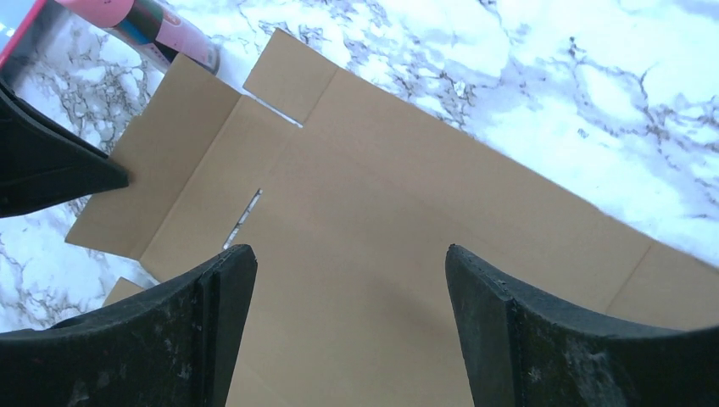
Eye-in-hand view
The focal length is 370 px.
Report the depth value at the surface at 44,275. Round it. Tell me briefly.
Approximately 36 cm.
What depth would a depth sensor at the camera report for the surface at 443,191? Round it. Tell me briefly.
Maybe 27 cm.
whats closer to the camera the surface at 540,247 or the surface at 197,128
Tell me briefly.
The surface at 540,247 sits closer.
How far off is the surface at 337,195 from whoever took this picture? Round it. Tell me briefly.
It's roughly 29 cm from the lens.
Need depth of the surface at 586,59 from the camera. Round it. Tell me briefly.
Roughly 26 cm from the viewpoint.
Is the surface at 266,235 nearer than 51 cm to the camera or not?
Yep.
Find the real distance, not the image one, between the surface at 44,275 and the surface at 443,191. Round it. Tell me briefly.
Looks like 39 cm.
